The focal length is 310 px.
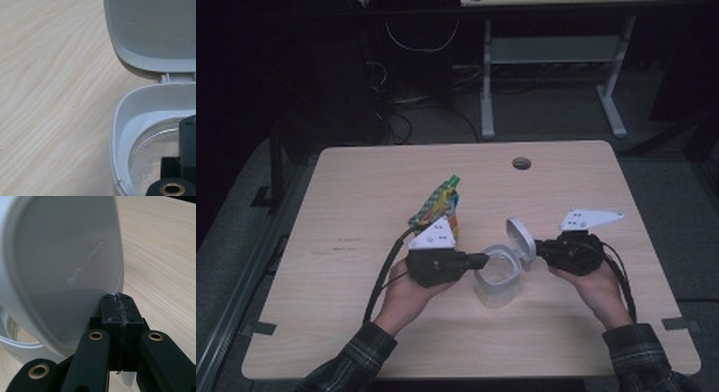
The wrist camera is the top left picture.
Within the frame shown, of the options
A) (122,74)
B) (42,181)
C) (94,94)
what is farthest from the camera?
(122,74)

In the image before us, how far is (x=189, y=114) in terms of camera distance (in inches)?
5.94

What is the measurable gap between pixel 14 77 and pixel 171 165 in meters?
0.28

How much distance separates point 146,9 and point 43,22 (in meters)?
0.30

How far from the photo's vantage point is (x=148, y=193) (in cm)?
6.9

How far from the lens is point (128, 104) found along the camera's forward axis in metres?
0.14

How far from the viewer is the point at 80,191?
23.2cm

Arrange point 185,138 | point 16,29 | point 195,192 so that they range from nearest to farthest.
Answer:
point 195,192 < point 185,138 < point 16,29

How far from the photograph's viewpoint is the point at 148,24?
151mm

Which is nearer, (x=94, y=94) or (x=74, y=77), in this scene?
(x=94, y=94)

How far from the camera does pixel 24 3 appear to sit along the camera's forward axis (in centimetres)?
47.1

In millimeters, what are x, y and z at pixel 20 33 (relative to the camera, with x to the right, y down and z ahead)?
(-89, -77, 411)

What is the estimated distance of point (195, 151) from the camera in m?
0.09

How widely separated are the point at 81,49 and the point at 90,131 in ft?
0.43

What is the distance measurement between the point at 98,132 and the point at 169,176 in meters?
0.19

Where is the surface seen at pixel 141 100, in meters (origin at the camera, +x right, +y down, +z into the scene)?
(0.021, 0.001, 0.145)

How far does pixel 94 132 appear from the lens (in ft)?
0.90

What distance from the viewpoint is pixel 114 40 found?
6.08 inches

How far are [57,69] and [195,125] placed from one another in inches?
10.14

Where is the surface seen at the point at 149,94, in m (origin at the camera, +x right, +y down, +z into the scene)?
(0.025, -0.002, 0.148)

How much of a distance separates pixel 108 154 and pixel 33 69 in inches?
5.68

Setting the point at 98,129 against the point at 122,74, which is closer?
the point at 98,129
